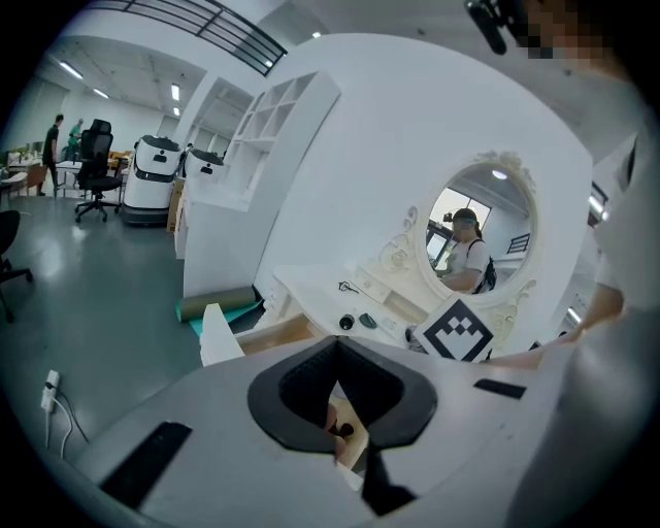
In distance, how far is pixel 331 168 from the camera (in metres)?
0.876

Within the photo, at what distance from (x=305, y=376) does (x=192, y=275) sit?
1.210 m

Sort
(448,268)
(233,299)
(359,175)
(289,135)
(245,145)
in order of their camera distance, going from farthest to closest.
(245,145)
(233,299)
(289,135)
(359,175)
(448,268)

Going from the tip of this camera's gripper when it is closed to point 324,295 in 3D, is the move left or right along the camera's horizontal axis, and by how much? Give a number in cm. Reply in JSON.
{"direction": "left", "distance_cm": 2.9}

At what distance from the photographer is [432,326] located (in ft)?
0.413

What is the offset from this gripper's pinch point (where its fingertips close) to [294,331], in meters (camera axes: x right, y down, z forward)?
(-0.116, 0.148, 0.315)

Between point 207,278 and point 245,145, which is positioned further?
point 245,145

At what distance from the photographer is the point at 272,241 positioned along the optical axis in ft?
3.804

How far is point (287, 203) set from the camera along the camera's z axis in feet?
3.558

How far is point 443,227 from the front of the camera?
0.580 m

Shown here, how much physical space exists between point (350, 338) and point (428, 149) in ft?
2.843

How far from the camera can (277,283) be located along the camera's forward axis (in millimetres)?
472

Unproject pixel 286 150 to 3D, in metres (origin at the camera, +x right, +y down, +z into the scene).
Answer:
(-0.308, -0.767, 0.901)

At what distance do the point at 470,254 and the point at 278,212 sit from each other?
1210 millimetres

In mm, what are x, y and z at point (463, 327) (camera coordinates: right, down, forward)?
(122, 60, 112)

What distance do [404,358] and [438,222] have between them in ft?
2.296

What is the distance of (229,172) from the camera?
3.963 feet

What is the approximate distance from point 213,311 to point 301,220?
83.0 centimetres

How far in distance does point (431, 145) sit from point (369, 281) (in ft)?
2.292

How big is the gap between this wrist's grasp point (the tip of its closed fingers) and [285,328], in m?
0.324

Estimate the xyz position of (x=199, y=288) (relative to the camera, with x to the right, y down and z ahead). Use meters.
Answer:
(-0.954, 0.185, 0.921)

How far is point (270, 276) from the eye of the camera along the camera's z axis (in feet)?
3.793

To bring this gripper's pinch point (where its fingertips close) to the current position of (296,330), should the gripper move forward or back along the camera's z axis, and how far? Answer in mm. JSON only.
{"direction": "forward", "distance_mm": 320}

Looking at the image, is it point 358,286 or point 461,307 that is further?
point 358,286

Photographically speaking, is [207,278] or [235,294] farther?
[235,294]

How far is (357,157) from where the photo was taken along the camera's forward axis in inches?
30.64

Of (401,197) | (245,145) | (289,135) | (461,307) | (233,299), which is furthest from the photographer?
(245,145)
